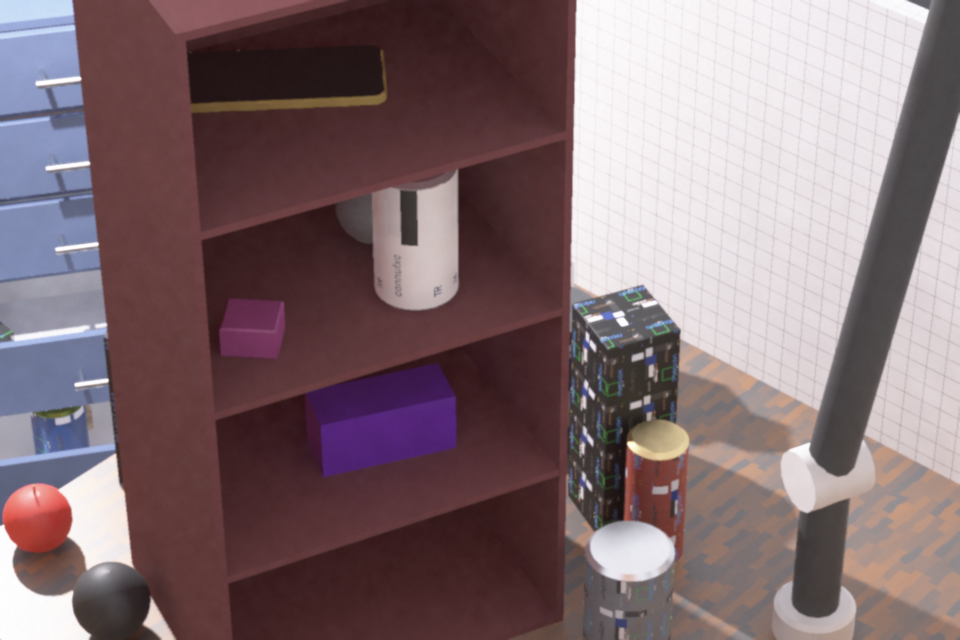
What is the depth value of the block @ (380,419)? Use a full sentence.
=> The camera is separated from the block @ (380,419) by 2.23 meters.
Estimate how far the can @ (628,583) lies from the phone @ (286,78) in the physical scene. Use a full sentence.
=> The distance from the phone @ (286,78) to the can @ (628,583) is 0.50 meters.
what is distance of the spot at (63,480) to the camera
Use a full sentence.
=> Looking through the camera, the spot at (63,480) is about 3.61 meters away.
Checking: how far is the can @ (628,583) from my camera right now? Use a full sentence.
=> The can @ (628,583) is at a depth of 2.24 meters.
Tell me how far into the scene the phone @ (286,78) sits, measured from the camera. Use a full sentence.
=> The distance from the camera to the phone @ (286,78) is 2.10 meters.
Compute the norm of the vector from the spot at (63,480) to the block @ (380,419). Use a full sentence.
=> A straight line from the spot at (63,480) to the block @ (380,419) would be 1.46 meters long.
